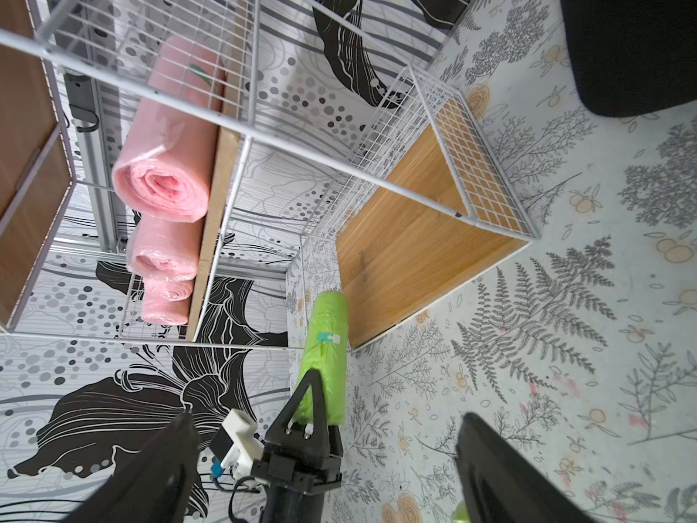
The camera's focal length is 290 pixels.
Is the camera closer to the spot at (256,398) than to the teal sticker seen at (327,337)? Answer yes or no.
No.
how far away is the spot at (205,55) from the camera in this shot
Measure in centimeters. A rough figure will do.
Around 21 cm.
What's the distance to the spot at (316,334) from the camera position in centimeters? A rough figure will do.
Around 37 cm.
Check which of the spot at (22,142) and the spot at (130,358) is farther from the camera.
The spot at (130,358).
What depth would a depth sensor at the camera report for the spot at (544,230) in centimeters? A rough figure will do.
Around 26 cm.
